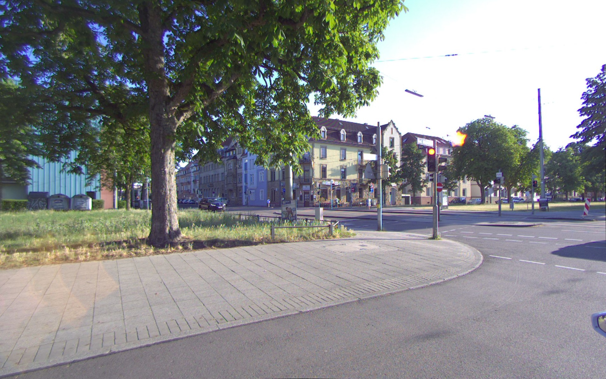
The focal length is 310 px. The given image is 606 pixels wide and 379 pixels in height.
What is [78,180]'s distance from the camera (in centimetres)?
3855

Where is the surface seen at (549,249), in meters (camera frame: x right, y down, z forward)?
(6.76, 1.52, 8.58)

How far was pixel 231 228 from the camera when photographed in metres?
10.7

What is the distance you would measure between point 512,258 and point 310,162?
48224 millimetres

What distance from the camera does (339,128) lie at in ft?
194

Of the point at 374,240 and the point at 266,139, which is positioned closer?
the point at 374,240

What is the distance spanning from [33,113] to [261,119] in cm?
784

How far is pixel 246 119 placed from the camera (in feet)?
40.2

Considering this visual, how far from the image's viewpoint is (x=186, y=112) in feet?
26.9

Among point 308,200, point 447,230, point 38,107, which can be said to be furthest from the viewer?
point 308,200

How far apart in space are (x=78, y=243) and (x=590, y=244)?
45.6ft

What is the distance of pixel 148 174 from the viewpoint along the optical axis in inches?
300

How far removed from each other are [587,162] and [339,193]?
35645mm

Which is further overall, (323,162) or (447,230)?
(323,162)

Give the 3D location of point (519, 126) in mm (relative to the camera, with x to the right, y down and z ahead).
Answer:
(44331, -13084, 64398)

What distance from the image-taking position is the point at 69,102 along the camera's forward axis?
37.1ft

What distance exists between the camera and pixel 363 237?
9.76m

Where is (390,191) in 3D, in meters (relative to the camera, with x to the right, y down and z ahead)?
(18.23, 0.00, 66.31)

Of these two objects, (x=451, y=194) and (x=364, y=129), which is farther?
(x=451, y=194)

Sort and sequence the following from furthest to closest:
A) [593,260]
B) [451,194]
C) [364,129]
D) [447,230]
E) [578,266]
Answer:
[451,194] > [364,129] > [447,230] > [593,260] > [578,266]

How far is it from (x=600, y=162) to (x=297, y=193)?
1573 inches

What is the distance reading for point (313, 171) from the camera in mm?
55854

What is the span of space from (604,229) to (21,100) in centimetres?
2071
